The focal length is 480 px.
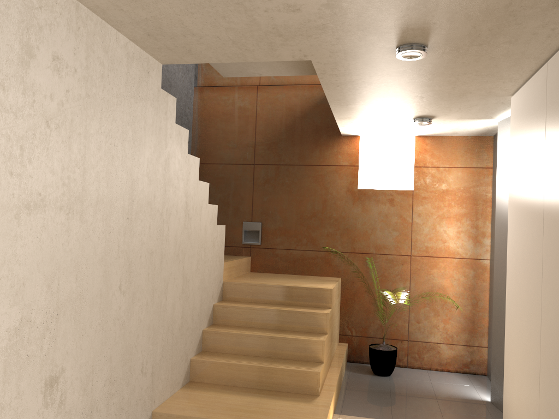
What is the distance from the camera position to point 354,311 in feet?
17.6

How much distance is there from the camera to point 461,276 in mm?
5151

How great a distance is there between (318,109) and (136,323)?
341 centimetres

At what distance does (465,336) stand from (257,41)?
3.91 m

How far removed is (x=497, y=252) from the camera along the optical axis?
428 cm

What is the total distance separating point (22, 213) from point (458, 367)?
4.60 metres

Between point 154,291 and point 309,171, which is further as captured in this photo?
point 309,171

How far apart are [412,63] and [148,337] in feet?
7.97

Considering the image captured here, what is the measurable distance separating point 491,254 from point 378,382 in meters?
1.78

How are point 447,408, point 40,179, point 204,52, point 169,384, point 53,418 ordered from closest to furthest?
point 40,179 → point 53,418 → point 204,52 → point 169,384 → point 447,408

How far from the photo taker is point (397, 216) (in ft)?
17.4

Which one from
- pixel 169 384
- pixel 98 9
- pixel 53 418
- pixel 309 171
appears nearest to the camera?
pixel 53 418

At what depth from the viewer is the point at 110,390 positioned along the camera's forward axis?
273 centimetres

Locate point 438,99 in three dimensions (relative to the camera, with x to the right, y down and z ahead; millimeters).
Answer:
(1242, -866, 3791)

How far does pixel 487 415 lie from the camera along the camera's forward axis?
13.0ft

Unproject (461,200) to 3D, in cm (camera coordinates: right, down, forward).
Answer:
(195, -10, 518)

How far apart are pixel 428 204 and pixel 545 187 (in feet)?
8.03

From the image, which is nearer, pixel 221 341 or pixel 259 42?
pixel 259 42

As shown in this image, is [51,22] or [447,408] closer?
[51,22]

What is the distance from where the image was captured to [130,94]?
2830 millimetres

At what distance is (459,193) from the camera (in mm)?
5184

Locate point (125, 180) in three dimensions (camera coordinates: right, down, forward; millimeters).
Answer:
(-894, -169, 2807)

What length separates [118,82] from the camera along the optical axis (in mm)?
2704
